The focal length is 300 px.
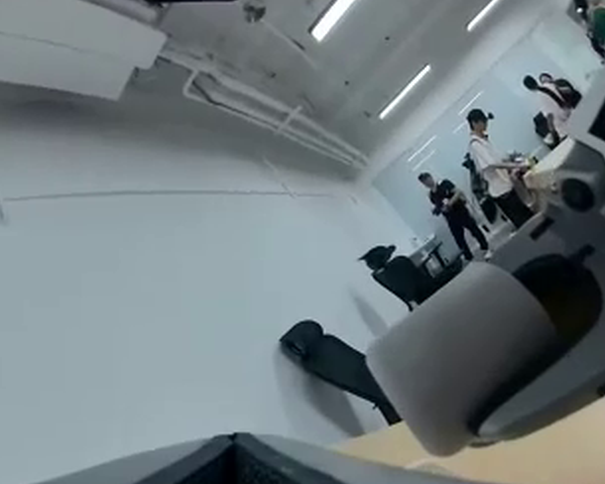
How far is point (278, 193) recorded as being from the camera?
9.854ft

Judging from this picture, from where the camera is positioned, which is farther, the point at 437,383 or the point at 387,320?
the point at 387,320

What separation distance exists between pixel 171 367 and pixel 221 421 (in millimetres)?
287

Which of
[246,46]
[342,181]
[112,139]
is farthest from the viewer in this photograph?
[342,181]

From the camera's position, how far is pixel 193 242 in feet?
5.164

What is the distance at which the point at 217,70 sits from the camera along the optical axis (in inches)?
85.31

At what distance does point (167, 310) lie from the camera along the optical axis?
1.149 m

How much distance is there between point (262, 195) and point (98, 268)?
181.9cm

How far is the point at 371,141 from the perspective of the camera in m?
6.270

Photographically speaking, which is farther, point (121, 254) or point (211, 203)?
point (211, 203)

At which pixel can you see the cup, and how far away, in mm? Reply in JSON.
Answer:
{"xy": [484, 360], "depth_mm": 138}

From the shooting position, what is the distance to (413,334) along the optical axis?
16.3 cm

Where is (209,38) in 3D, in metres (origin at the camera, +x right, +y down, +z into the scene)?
(-0.840, -2.138, 2.770)

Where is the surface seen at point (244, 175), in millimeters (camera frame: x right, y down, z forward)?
(-509, -619, 2727)

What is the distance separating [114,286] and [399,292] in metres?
2.208

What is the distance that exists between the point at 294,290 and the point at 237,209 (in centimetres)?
74.0

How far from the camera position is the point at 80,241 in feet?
3.404

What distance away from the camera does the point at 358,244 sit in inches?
144.56
